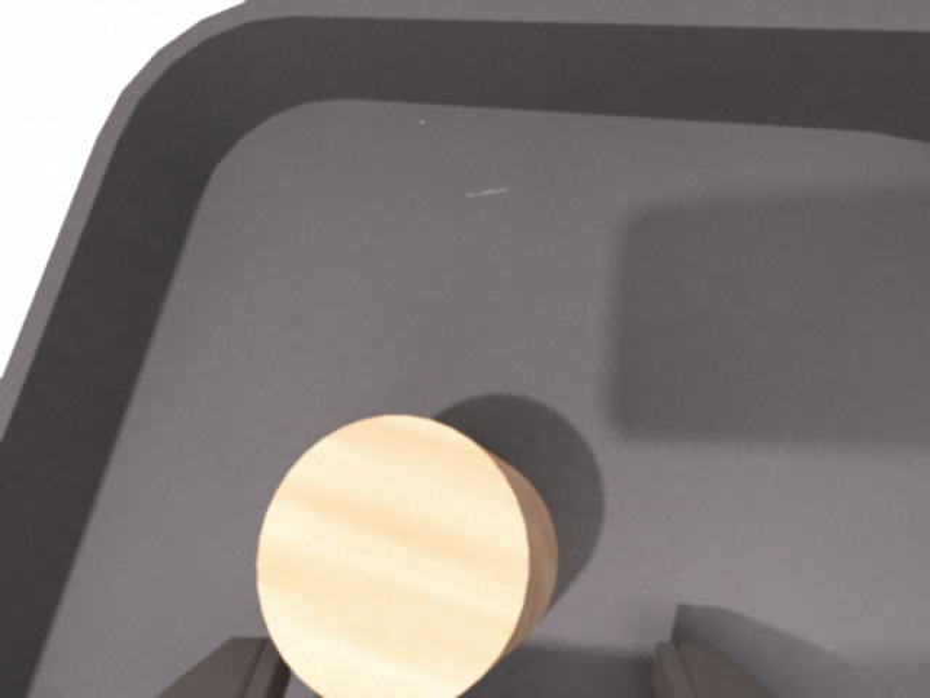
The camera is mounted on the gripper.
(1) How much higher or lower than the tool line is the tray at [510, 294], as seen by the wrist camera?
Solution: The tray is 0.036 metres up.
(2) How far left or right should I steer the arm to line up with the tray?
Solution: Roughly 0.006 metres right for the tray.
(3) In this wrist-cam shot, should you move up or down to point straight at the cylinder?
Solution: Up in the wrist-cam view.
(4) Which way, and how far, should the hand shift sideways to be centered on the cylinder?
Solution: Looks like 0.008 metres left.
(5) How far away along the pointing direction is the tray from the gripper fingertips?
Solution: Close to 0.044 metres.
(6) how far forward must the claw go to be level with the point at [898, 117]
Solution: Approx. 0.041 metres.
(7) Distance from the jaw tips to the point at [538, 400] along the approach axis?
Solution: Approx. 0.033 metres.
